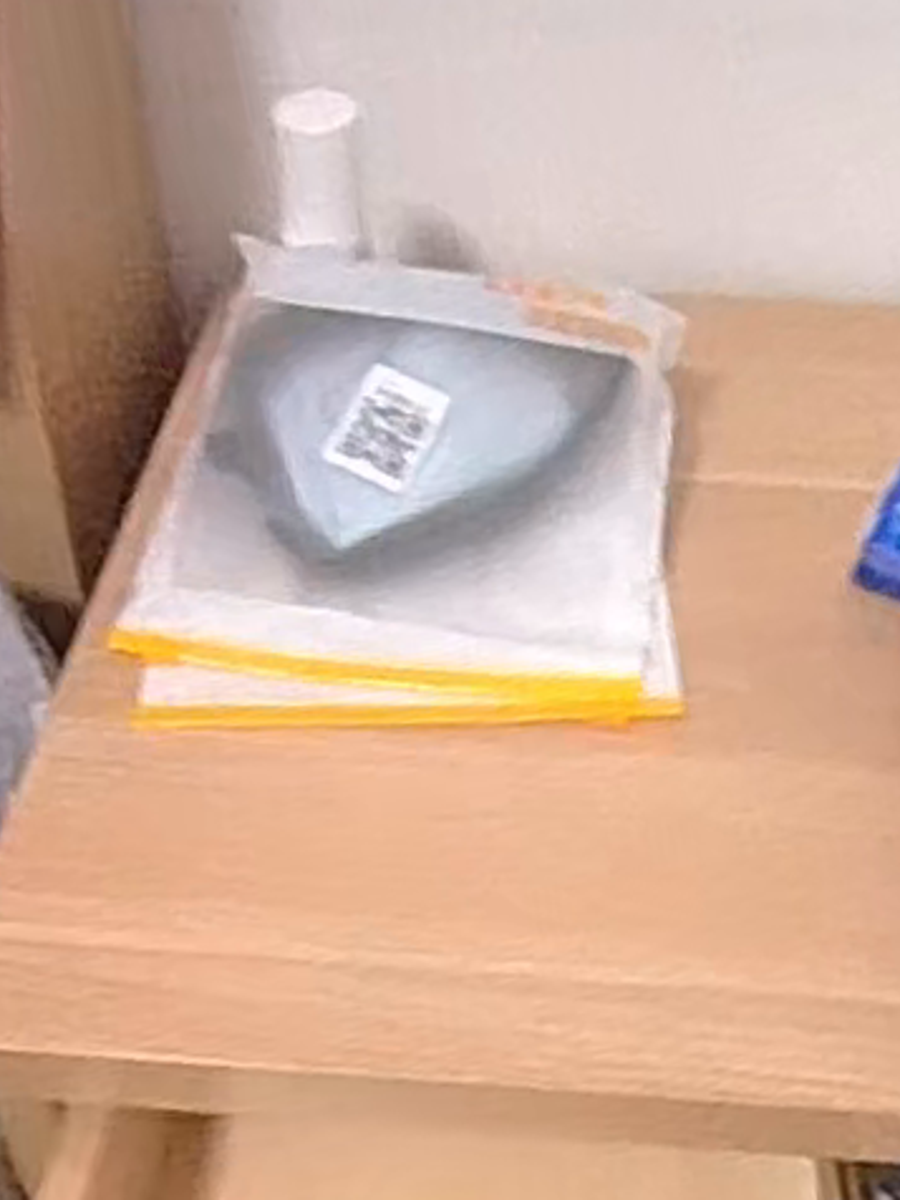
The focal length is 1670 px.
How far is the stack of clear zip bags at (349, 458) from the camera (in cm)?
59.0
